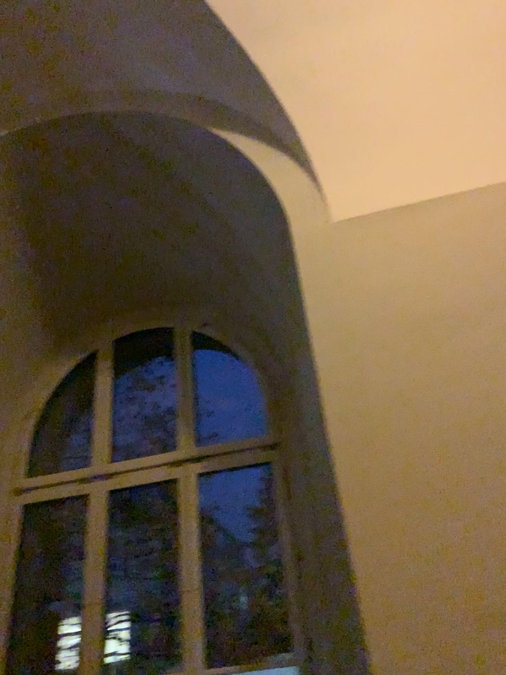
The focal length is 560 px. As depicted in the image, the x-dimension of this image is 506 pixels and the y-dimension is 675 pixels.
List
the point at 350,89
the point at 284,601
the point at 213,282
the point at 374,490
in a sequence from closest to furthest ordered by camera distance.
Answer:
1. the point at 374,490
2. the point at 350,89
3. the point at 284,601
4. the point at 213,282

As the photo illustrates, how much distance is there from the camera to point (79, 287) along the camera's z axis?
359cm

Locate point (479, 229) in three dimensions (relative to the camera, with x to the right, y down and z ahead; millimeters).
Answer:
(764, -339, 1880)

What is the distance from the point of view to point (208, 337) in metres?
3.74

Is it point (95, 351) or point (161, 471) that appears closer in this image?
point (161, 471)

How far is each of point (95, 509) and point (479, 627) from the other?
2.33 metres

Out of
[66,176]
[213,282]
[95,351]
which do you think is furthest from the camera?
[95,351]

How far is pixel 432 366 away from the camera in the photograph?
1667 mm

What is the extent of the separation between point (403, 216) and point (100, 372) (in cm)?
230

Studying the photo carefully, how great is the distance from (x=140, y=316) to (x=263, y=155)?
5.89 feet

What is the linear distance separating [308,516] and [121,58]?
93.3 inches

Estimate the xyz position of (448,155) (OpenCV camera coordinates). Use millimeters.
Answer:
(716, -638, 2047)

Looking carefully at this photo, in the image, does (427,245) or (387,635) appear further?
(427,245)

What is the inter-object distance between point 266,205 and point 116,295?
67.6 inches

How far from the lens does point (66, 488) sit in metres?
3.24

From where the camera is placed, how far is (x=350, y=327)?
1800 mm

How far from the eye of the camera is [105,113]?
277 centimetres

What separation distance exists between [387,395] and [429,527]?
382mm

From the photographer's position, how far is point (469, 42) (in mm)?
2113

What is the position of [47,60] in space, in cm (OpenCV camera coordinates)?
(-98, -130, 270)

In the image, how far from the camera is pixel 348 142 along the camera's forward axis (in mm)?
2137

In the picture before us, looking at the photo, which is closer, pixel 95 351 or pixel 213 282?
pixel 213 282

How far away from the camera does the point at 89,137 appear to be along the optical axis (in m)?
2.84
